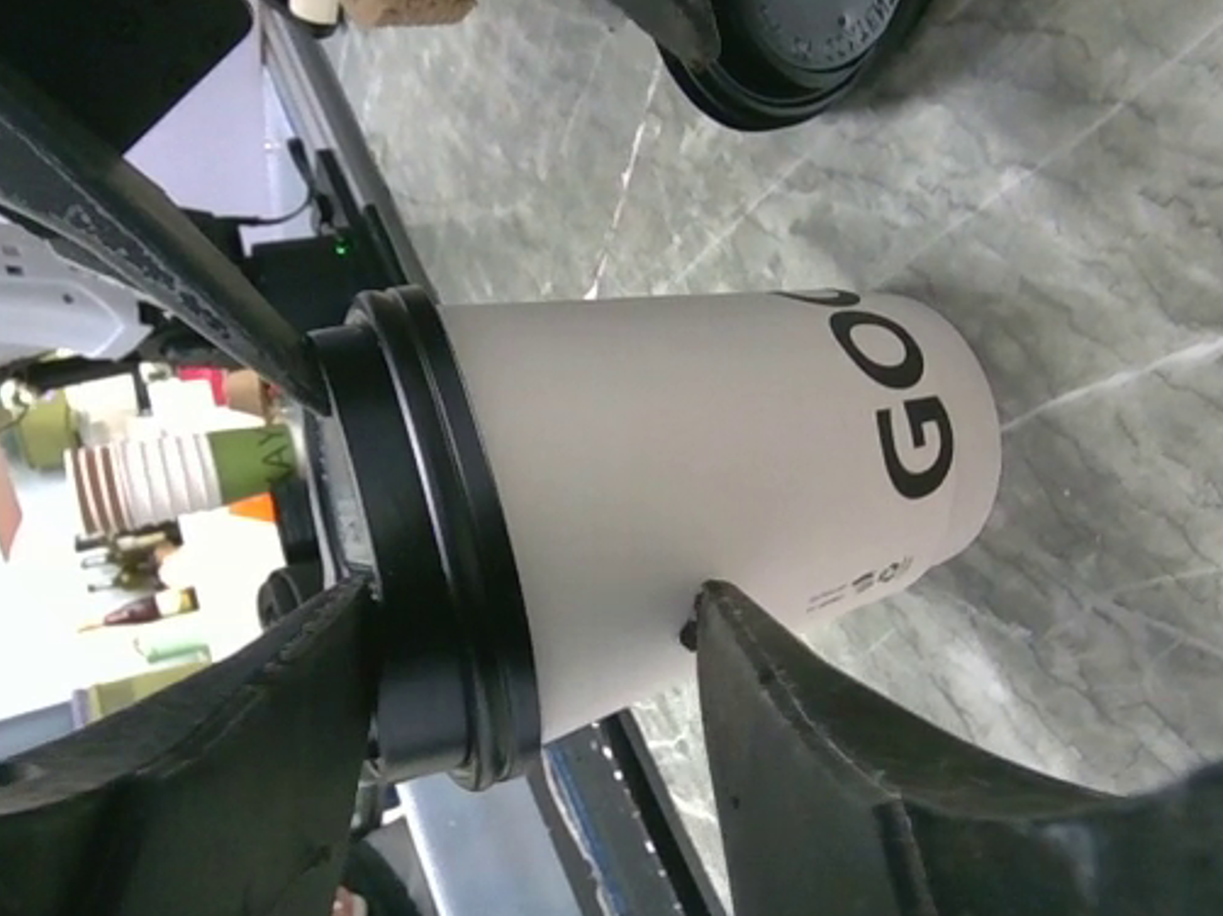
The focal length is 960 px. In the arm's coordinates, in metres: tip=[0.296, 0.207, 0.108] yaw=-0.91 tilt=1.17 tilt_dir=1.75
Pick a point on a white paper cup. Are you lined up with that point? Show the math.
White paper cup: pixel (793, 449)
Going straight down, the gripper lands at: (908, 507)
Offset right in the image ≈ 0.002 m
Offset up in the image ≈ 0.017 m
Image right, in the arm's axes = (cos(yaw), sin(yaw)) = (cos(-0.91), sin(-0.91)) = (0.614, -0.790)
Image up, in the arm's axes = (-sin(yaw), cos(yaw)) = (0.790, 0.614)
Move = offset right × image right + offset up × image up = 0.002 × (0.614, -0.790) + 0.017 × (0.790, 0.614) = (0.015, 0.009) m
New position = tip + move = (0.296, 0.207) + (0.015, 0.009) = (0.311, 0.216) m
Length of the move = √(0.015² + 0.009²) = 0.017 m
Lined up (within 0.02 m)? 0.017 < 0.02, so yes
